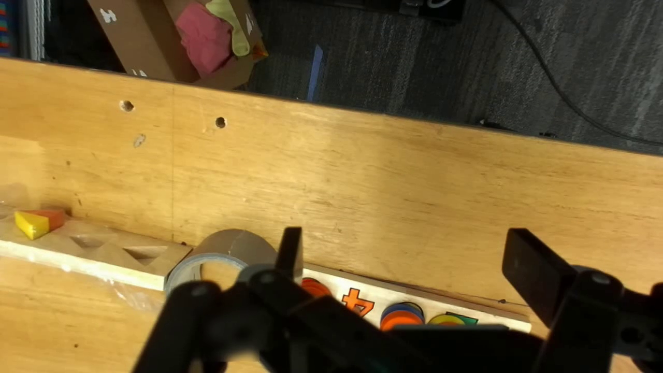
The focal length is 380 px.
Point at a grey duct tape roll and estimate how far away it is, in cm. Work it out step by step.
Location: (235, 247)
Edges: (174, 268), (267, 242)
Size in pixels = sqrt((267 - 174)^2 + (268 - 242)^2) = 97 px
True size ≈ 7.7 cm
Distance = focal length * true size / size in pixels = 380 * 7.7 / 97 = 30.2 cm
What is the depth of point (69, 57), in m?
1.03
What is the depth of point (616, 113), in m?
1.12
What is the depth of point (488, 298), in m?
0.33
